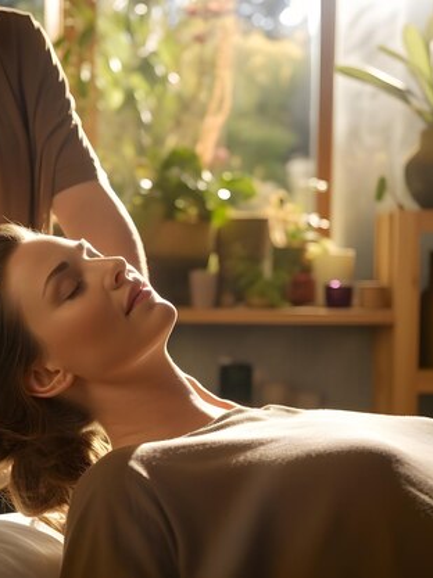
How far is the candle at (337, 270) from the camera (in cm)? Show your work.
Opposite edges: (323, 248), (323, 305)
Actual size ≈ 17.6 cm
Size in the image = 305 − 248 = 57 px
Focal length ≈ 1200 px
Depth = focal length × actual size ÷ size in the image = 1200 × 17.6 ÷ 57 = 370.5 cm
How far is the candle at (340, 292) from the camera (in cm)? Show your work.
Opposite edges: (337, 279), (337, 308)
Actual size ≈ 8.6 cm
Size in the image = 308 − 279 = 29 px
Depth = focal length × actual size ÷ size in the image = 1200 × 8.6 ÷ 29 = 355.9 cm
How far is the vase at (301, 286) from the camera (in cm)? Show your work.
Opposite edges: (301, 270), (301, 306)
Actual size ≈ 10.7 cm
Size in the image = 306 − 270 = 36 px
Depth = focal length × actual size ÷ size in the image = 1200 × 10.7 ÷ 36 = 356.7 cm
